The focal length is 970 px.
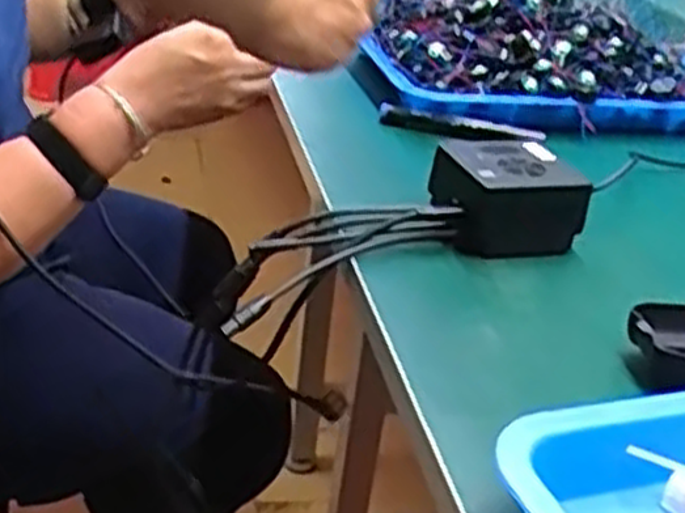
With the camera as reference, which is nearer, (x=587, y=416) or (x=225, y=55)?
(x=587, y=416)

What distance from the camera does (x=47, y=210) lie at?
0.73 meters

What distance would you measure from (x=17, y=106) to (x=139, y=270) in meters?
0.28

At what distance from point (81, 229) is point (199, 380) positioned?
0.40m

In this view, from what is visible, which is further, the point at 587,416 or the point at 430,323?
the point at 430,323

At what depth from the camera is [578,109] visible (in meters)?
0.81

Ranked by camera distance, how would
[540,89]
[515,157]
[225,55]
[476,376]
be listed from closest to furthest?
[476,376]
[515,157]
[225,55]
[540,89]

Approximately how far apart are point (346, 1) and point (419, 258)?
0.550ft

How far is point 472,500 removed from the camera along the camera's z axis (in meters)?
0.40

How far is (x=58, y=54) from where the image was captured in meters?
1.06

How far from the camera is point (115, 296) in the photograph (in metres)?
0.98

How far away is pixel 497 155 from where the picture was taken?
0.63 meters

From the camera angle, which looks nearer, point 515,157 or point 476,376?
point 476,376

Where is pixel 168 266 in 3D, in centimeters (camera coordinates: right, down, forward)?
(-20.7, 1.2, 115.0)

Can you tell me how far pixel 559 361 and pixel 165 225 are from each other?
0.72m

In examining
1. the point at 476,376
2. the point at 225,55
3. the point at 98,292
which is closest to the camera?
the point at 476,376

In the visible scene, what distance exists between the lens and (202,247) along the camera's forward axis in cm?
122.3

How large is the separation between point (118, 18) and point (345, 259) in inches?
21.88

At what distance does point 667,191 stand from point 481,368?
1.099 ft

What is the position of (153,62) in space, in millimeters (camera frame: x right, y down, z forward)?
(-140, -144, 719)

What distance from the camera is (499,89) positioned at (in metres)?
0.81

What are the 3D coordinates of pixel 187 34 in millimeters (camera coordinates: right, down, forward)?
(-115, -166, 724)

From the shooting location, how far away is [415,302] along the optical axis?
0.55 metres
